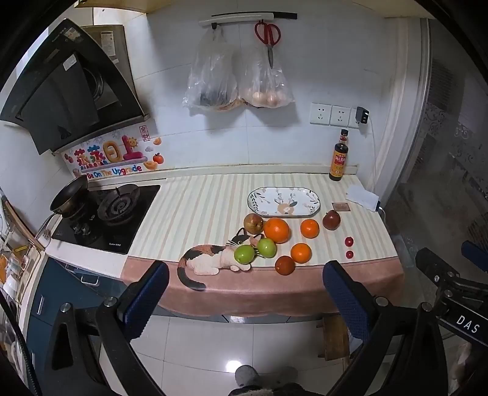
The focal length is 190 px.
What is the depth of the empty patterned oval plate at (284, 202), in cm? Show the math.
True size ≈ 28.4 cm
Opposite edges: (247, 202), (320, 201)
Size in pixels = √((320 − 247)² + (202 − 201)²) = 73 px
Distance from the camera = focal length × true size / size in pixels = 190 × 28.4 / 73 = 73.9 cm
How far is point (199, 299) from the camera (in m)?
0.523
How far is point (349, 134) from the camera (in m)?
0.706
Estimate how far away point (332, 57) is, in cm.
47.0
